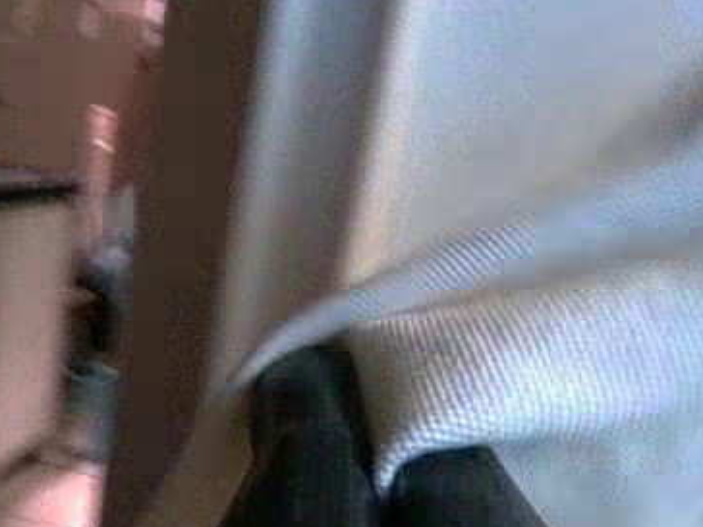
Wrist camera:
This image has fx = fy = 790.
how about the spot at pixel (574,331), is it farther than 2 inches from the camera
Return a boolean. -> True
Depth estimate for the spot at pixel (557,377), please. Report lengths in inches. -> 3.1
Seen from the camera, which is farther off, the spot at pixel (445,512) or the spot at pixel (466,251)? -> spot at pixel (466,251)
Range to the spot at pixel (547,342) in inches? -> 3.1
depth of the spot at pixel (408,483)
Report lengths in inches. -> 2.7
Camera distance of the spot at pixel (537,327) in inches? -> 3.1
